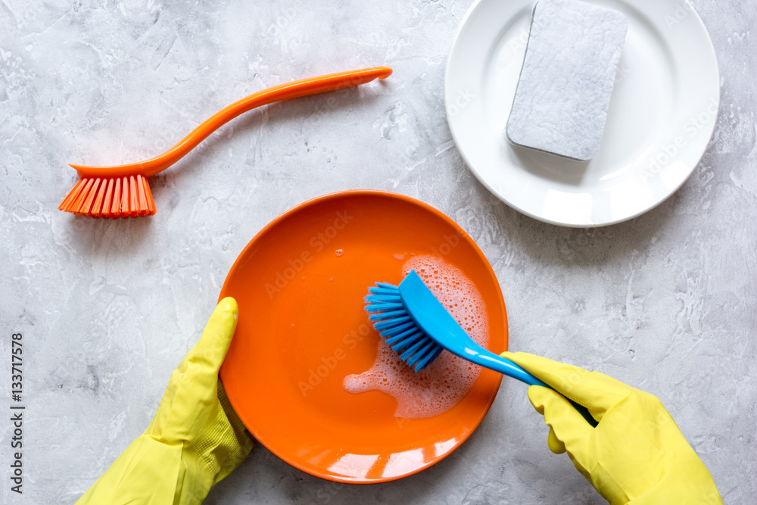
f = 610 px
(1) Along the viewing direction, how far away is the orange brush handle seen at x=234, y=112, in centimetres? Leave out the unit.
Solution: 46.5
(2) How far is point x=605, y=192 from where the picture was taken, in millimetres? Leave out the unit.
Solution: 463
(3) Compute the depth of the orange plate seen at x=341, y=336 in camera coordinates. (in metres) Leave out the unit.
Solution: 0.464
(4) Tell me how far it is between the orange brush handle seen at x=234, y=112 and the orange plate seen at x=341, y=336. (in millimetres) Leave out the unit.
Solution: 189
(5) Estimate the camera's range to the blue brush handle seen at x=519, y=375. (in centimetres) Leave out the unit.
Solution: 43.2
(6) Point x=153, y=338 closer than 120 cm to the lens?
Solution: yes
